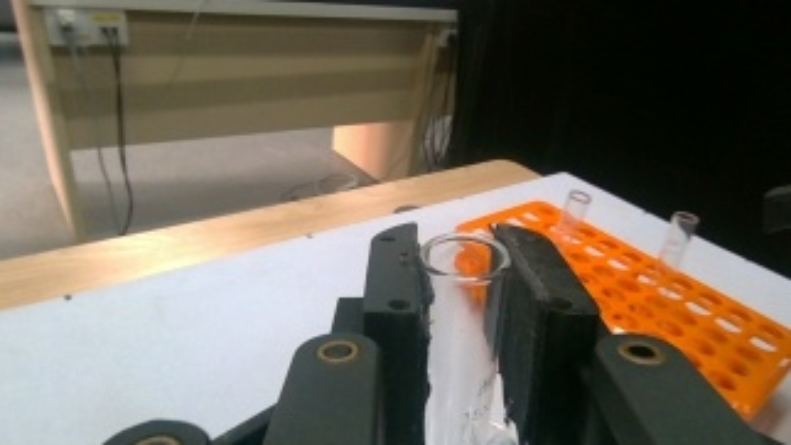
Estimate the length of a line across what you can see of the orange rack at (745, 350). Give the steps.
True size ≈ 24.3 cm
Opposite edges: (515, 207), (779, 381)
Size in the image = √((779 − 515)² + (381 − 207)²) = 316 px
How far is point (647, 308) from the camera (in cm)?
38.1
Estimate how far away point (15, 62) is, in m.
3.145
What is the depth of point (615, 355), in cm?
7.4
